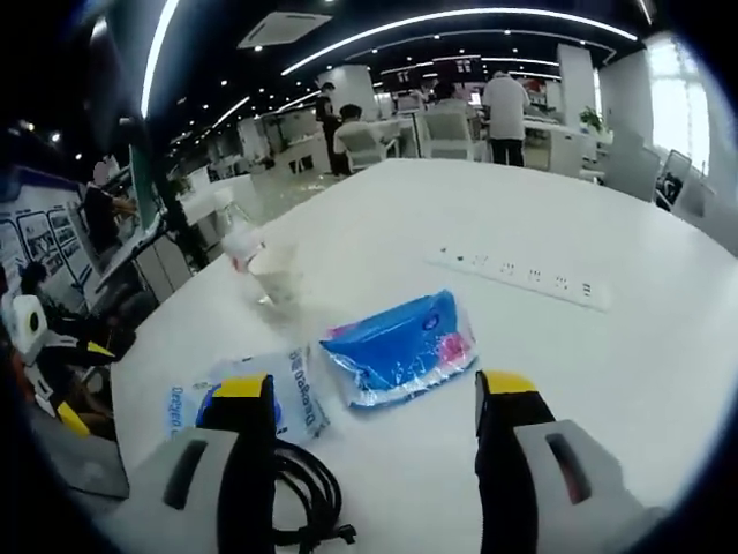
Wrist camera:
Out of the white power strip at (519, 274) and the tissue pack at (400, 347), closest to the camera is the tissue pack.
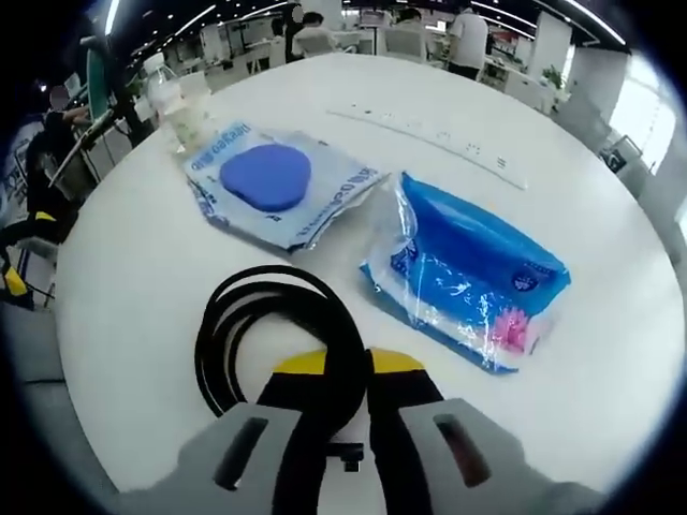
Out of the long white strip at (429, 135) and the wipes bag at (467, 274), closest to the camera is the wipes bag.
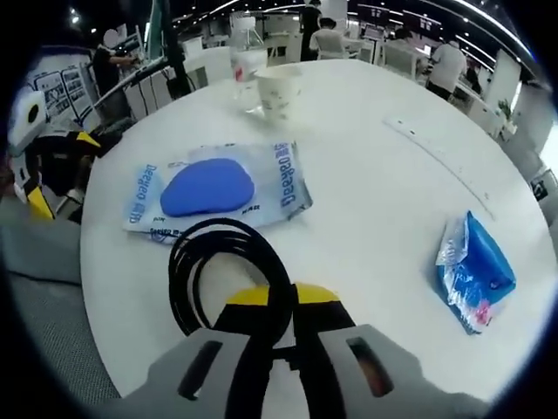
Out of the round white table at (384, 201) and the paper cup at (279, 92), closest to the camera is the round white table.
